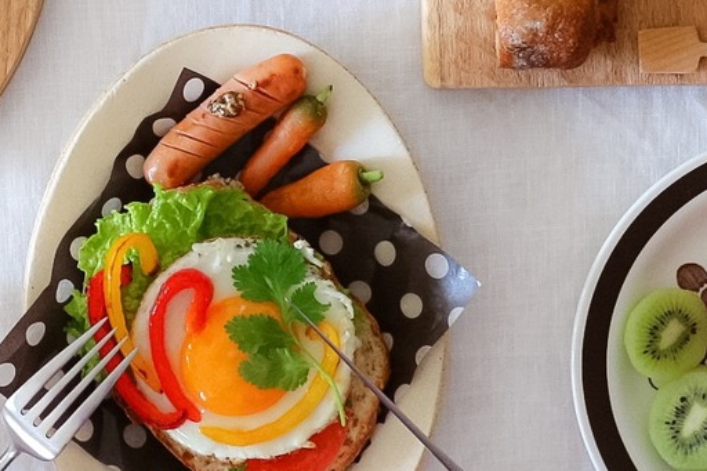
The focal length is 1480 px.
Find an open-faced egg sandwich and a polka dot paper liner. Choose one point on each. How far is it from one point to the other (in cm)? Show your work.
Open-faced egg sandwich: at (234, 340), depth ≈ 58.8 cm
Polka dot paper liner: at (352, 253), depth ≈ 64.4 cm
Gap across the image ≈ 5.8 cm
Depth gap = 64.4 - 58.8 = 5.6 cm
Total distance = √(gap across the image² + depth gap²) = √(5.8² + 5.6²) = 8.1 cm
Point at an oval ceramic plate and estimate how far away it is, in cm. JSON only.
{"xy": [387, 446], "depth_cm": 63.9}
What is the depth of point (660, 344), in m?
0.646
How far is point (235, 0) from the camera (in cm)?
67.0
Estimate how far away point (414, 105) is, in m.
0.668
